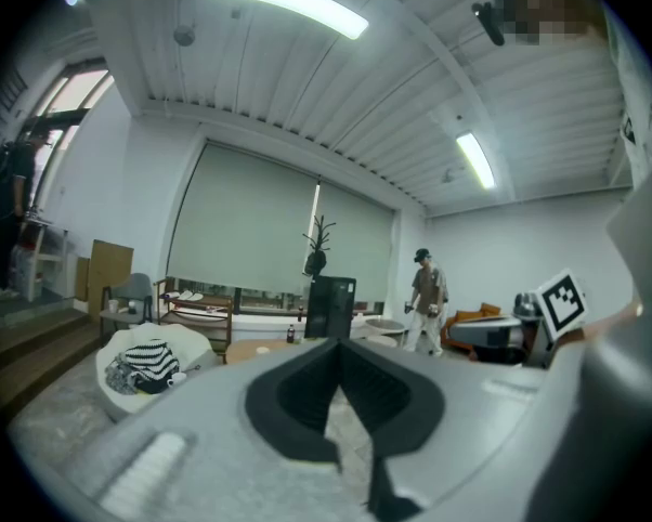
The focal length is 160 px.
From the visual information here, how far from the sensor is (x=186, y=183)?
1498 millimetres

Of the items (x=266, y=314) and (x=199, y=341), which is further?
(x=266, y=314)

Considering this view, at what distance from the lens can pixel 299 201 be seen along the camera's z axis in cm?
220.1

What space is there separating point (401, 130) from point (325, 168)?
3.755ft

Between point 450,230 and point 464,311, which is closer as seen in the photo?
point 464,311

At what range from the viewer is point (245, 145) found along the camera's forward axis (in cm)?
176.9

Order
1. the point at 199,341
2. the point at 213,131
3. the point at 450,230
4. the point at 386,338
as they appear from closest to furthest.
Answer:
1. the point at 199,341
2. the point at 213,131
3. the point at 386,338
4. the point at 450,230

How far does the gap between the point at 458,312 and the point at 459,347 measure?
0.606 metres

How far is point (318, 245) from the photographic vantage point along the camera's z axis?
1803mm

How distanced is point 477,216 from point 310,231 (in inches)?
126.24

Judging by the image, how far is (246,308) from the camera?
199.4 cm

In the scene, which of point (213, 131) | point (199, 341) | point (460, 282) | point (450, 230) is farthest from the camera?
point (450, 230)

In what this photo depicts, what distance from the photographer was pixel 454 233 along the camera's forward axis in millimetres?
2825

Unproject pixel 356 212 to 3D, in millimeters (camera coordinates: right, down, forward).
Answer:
(517, -812, 2644)

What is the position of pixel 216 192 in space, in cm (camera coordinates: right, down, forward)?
(-134.5, -83.3, 169.3)

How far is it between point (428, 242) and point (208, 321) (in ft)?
13.465

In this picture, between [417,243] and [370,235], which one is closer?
[370,235]

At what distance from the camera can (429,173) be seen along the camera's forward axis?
2155 mm

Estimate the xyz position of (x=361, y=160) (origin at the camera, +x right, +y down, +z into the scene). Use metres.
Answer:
(0.535, -1.543, 2.235)

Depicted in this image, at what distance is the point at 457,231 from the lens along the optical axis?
9.071 ft

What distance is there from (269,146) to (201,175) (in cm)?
92.9

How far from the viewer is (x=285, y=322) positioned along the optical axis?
1965 mm

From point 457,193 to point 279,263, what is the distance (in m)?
3.320
